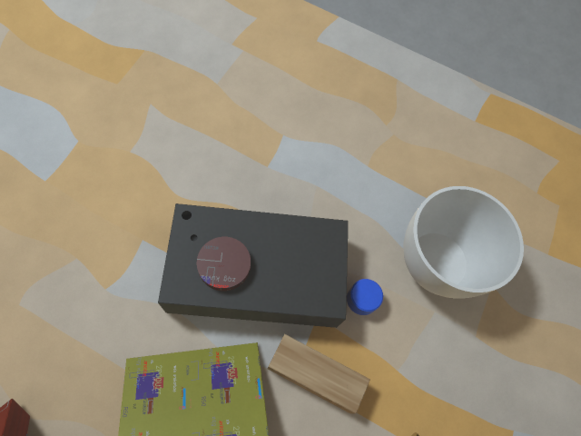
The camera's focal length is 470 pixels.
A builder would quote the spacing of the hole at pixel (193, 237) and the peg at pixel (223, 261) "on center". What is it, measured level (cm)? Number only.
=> 3.6
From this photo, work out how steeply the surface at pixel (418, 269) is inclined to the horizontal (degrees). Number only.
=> 85
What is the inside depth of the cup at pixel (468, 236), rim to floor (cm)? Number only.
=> 6.8
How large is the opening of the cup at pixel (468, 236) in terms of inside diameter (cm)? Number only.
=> 8.8
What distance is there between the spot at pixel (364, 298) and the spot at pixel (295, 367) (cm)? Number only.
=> 8.6
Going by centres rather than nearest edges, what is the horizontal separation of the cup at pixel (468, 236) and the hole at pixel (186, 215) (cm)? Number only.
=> 23.8
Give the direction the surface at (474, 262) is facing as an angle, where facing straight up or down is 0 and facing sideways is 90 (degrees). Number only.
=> 64
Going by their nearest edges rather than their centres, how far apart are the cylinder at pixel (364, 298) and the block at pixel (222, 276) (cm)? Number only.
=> 0.8
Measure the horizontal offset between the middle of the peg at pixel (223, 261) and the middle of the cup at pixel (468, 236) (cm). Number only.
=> 20.3
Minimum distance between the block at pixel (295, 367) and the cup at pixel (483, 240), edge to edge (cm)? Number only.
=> 9.2
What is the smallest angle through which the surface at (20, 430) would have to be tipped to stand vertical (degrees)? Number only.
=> 0
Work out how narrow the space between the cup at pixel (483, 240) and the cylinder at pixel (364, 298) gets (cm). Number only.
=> 3.0
